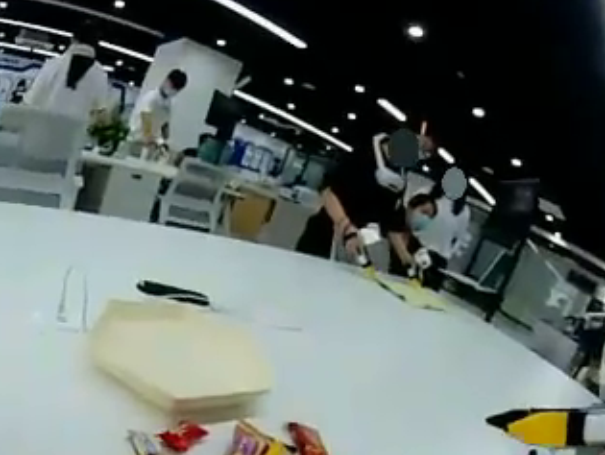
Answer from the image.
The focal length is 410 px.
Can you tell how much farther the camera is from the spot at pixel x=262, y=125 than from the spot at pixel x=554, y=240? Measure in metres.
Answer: It's 1.03 m deeper.
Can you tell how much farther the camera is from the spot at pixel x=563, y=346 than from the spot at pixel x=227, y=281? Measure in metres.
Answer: It's 3.20 m deeper.
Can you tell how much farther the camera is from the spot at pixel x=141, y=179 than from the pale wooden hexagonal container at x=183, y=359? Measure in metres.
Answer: It's 2.31 m deeper.
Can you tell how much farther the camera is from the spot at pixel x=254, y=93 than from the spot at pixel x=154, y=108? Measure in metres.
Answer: It's 2.22 m deeper.
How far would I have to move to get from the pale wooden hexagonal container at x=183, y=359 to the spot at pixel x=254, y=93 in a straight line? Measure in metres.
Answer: About 6.08 m.
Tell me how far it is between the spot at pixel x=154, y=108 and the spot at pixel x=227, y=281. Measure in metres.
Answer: I get 3.55 m.
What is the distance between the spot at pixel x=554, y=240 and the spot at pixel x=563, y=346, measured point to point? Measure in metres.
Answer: 1.64 m
